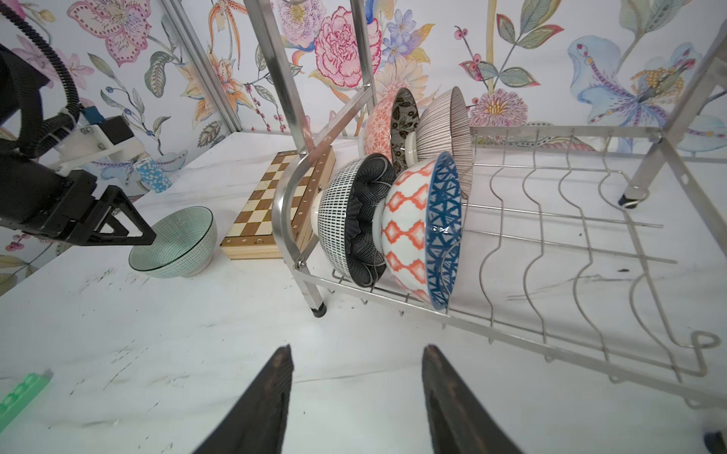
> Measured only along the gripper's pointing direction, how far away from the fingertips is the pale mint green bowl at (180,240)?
It's 28 cm.
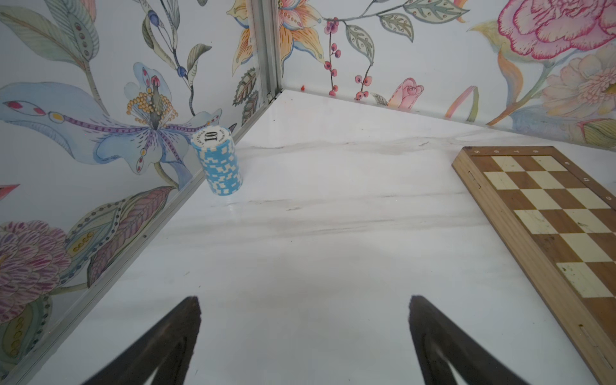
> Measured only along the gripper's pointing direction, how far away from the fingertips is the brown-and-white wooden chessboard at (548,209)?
It's 12 cm.
